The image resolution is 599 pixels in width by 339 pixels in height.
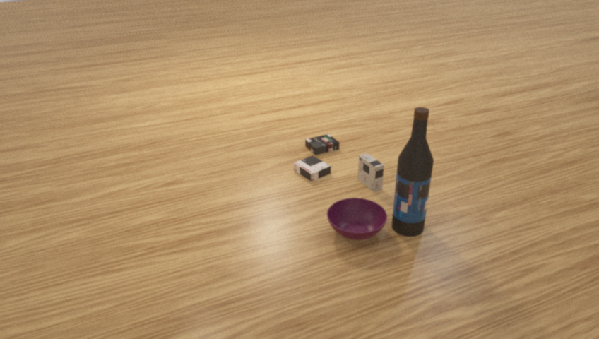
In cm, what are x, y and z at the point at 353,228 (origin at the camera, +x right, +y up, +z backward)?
(12.9, -14.1, -104.6)

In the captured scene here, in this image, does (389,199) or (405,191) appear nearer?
(405,191)

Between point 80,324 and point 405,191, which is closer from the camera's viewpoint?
point 80,324

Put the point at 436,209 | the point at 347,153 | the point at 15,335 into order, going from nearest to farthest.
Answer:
the point at 15,335
the point at 436,209
the point at 347,153

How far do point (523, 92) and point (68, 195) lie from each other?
171.5 centimetres

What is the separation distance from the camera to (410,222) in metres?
1.00

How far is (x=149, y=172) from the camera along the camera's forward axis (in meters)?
1.31

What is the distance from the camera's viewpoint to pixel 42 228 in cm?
108.4

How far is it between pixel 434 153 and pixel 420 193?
449mm

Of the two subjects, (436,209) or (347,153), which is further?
(347,153)

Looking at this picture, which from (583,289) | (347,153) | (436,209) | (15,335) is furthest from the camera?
(347,153)

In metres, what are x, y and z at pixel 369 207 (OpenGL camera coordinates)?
(0.170, -0.094, -1.071)

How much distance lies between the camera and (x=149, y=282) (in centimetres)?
91.3

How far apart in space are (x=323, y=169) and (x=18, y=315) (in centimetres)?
78.9

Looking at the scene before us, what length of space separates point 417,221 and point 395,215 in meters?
0.05

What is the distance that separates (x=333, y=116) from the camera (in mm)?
1646

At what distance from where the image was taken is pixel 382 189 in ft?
3.93

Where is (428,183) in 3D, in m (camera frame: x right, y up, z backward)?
(0.283, -0.032, -0.960)

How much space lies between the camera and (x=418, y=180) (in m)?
0.94

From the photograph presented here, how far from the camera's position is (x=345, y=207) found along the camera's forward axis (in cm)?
107.9

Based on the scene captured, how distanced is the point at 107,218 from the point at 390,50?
1.82 meters

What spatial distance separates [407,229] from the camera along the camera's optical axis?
1.01 m

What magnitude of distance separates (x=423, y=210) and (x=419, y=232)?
0.06 meters
